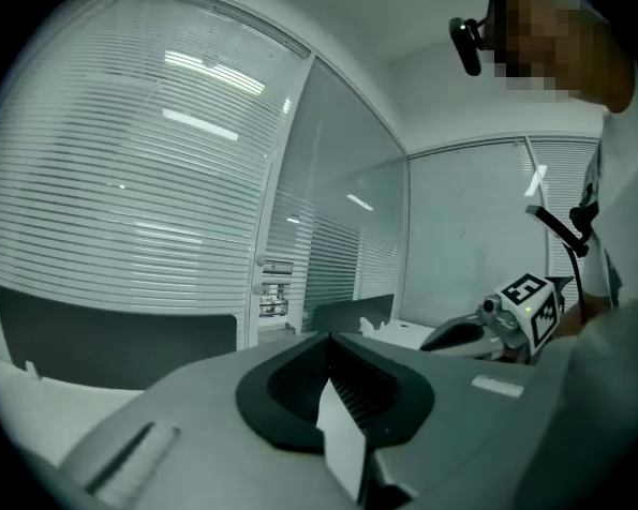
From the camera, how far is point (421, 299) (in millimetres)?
1201

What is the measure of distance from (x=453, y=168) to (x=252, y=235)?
5.539 feet

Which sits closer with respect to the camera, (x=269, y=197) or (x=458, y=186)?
(x=269, y=197)

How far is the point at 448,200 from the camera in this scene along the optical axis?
1.119 m

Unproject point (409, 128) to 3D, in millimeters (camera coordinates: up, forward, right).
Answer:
(1475, 1425, 1017)

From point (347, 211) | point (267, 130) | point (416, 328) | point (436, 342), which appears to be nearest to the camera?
point (436, 342)

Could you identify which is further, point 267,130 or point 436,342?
point 267,130

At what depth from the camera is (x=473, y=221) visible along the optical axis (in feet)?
3.174

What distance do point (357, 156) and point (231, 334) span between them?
43.13 inches

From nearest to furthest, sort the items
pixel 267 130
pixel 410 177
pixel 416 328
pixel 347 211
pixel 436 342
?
pixel 436 342
pixel 267 130
pixel 347 211
pixel 416 328
pixel 410 177

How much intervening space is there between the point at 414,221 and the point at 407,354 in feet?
5.086

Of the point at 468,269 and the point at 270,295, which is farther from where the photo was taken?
the point at 468,269

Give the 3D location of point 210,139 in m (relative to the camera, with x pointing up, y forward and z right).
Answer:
(0.370, 0.406, -0.352)

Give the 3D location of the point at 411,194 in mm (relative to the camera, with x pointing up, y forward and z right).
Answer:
(588, 1368, 881)

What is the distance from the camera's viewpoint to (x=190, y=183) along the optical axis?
0.388 m

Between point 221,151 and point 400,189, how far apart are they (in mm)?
1401

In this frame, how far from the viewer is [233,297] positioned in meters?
0.486

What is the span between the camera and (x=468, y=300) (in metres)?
0.939

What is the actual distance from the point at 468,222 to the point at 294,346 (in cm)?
154.4

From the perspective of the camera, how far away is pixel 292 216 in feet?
2.081

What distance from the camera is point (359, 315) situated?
2.876 feet

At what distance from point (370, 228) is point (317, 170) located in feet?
1.621

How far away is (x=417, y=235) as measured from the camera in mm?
1296
